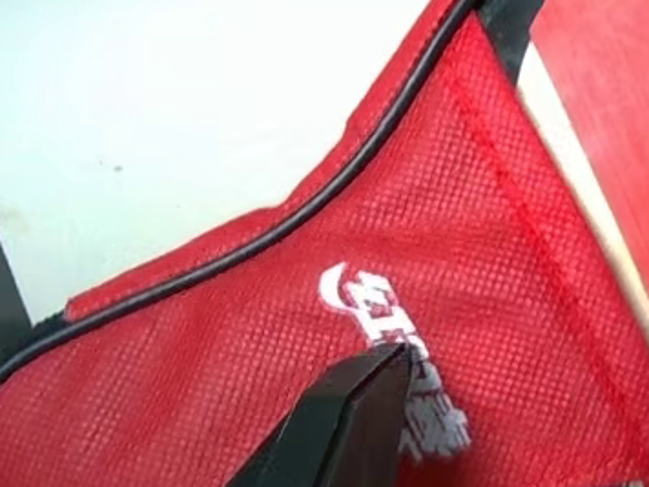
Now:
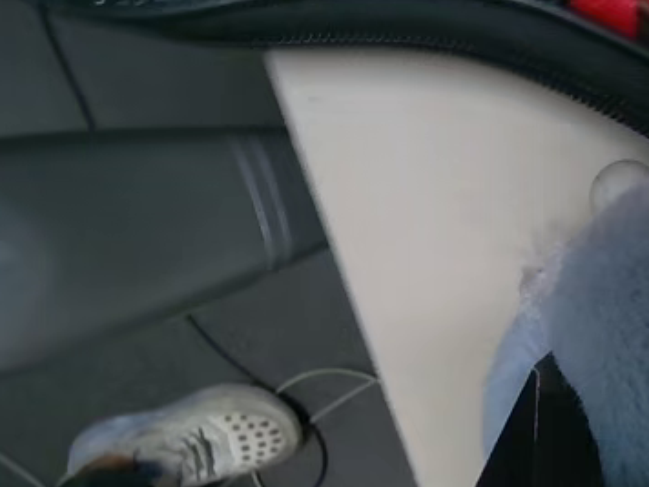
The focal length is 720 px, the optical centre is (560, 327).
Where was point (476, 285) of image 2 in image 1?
out of view
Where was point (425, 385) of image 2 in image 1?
out of view
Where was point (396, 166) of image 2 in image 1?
out of view
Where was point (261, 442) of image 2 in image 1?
out of view
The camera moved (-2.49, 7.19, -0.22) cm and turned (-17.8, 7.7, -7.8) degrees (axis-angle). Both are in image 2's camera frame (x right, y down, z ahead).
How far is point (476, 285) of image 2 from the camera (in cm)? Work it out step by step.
In image 1: out of view, so can't triangulate
Depth ~ 16.2 cm
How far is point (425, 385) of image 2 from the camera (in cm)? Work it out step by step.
In image 1: out of view, so can't triangulate
Depth ~ 16.8 cm
